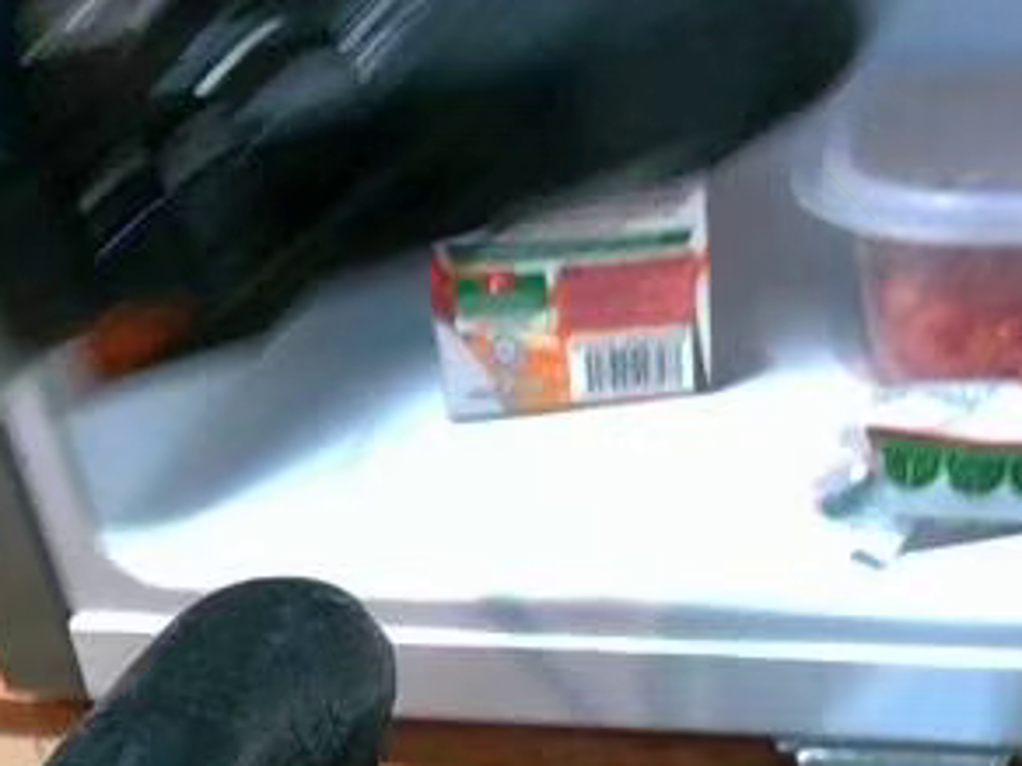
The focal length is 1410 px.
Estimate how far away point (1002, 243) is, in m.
0.314
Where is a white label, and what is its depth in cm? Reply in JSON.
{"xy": [621, 365], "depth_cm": 35.3}
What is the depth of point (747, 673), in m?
0.287
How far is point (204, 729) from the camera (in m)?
0.075
